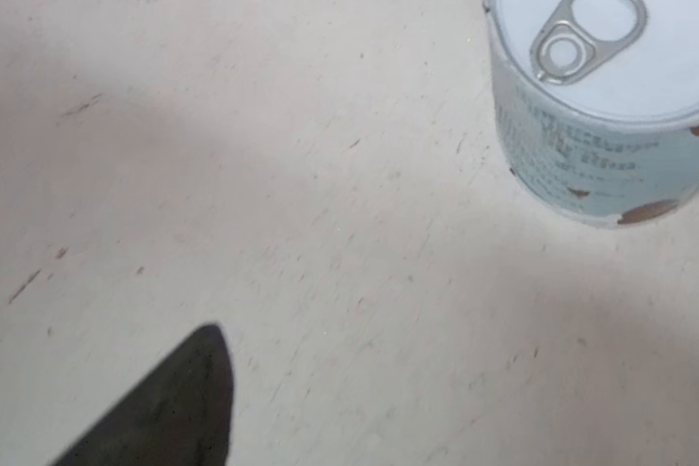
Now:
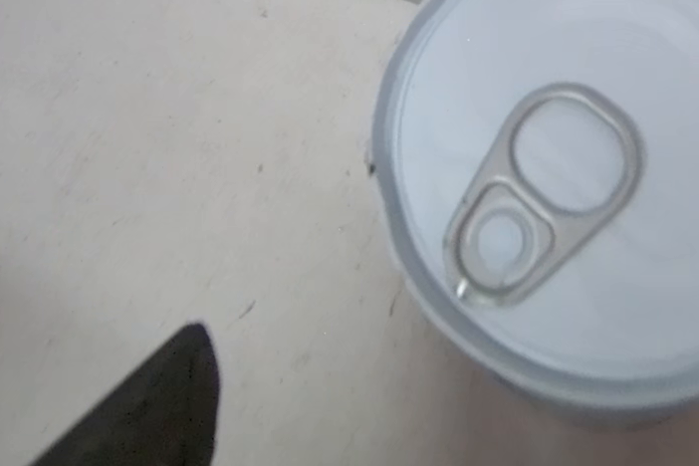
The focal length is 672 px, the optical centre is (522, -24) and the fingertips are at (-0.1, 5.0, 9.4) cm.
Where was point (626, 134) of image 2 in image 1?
[638, 5]
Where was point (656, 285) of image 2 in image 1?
[653, 79]
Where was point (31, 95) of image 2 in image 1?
out of view
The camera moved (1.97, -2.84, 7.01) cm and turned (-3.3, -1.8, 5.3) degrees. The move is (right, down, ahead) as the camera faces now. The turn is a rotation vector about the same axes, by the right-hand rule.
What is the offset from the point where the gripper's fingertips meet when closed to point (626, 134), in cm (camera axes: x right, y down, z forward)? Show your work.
Match in image 1: (638, 5)
Lens distortion: small
With the camera's turn undone = (638, 5) rotated by (3.3, 1.8, -5.3) degrees = (660, -45)
Parallax in y = -45 - 134 = -179 px
Pixels from centre = -45 - (-24) = -21 px
Depth = (focal length * move down - pixels from centre * move ahead) / parallax = (672 * (-2.84) - (-21) * 7.01) / (-179) = (-1908.48 - (-147.21)) / (-179) = -1761.27 / (-179) = 9.8 cm
Right of the camera = (x - centre x) * depth / focal length = (626 - 522) * 9.8 / 672 = 1.5 cm
Down from the camera = (y - centre y) * depth / focal length = (134 - (-24)) * 9.8 / 672 = 2.3 cm
From the fingertips = (right, down, depth) - fingertips = (1.5, 2.3, 9.8) - (-0.1, 5.0, 9.4) = (1.6, -2.7, 0.4) cm
Is that point where the fingertips would close? no
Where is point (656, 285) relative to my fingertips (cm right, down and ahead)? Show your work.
Match in image 1: (653, 79)
Lens distortion: small
With the camera's turn undone = (653, 79) rotated by (3.3, 1.8, -5.3) degrees = (681, 27)
Parallax in y = 27 - 285 = -258 px
Pixels from centre = 27 - (-24) = 51 px
Depth = (focal length * move down - pixels from centre * move ahead) / parallax = (672 * (-2.84) - 51 * 7.01) / (-258) = (-1908.48 - 357.51) / (-258) = -2265.99 / (-258) = 8.8 cm
Right of the camera: about 1.8 cm
Down from the camera: about 3.8 cm
From the fingertips = (right, down, depth) - fingertips = (1.8, 3.8, 8.8) - (-0.1, 5.0, 9.4) = (1.9, -1.2, -0.6) cm
Is that point where the fingertips would close? maybe
